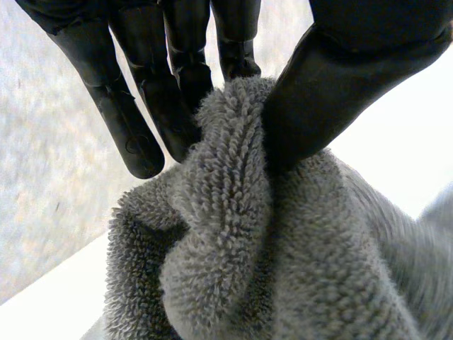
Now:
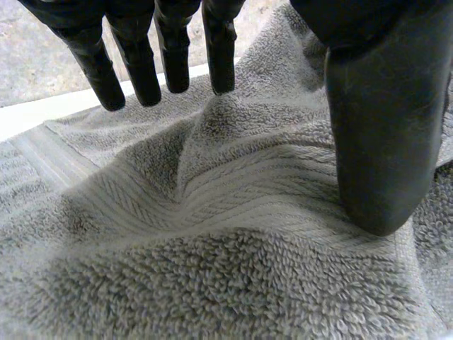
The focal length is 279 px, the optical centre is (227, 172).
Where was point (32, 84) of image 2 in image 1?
[99, 220]
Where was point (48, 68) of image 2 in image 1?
[109, 199]
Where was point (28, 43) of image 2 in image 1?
[89, 185]
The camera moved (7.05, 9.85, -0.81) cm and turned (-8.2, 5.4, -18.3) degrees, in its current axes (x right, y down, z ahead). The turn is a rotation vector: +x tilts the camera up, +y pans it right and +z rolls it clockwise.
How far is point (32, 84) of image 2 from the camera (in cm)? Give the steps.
Match in image 1: (99, 220)
Lens distortion: small
Corrected for the turn = (99, 220) rotated by (8.2, -5.4, 18.3) degrees = (64, 133)
Parallax in y = 133 − 84 = 49 px
Pixels from centre = 133 − 172 = -39 px
Depth = (focal length × move down − pixels from centre × move ahead) / parallax = (279 × 9.85 − (-39) × (-0.81)) / 49 = (2748.15 − 31.59) / 49 = 2716.56 / 49 = 55.4 cm
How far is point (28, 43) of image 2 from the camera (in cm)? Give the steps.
Match in image 1: (89, 185)
Lens distortion: small
Corrected for the turn = (89, 185) rotated by (8.2, -5.4, 18.3) degrees = (62, 94)
Parallax in y = 94 − 43 = 51 px
Pixels from centre = 94 − 172 = -78 px
Depth = (focal length × move down − pixels from centre × move ahead) / parallax = (279 × 9.85 − (-78) × (-0.81)) / 51 = (2748.15 − 63.18) / 51 = 2684.97 / 51 = 52.6 cm
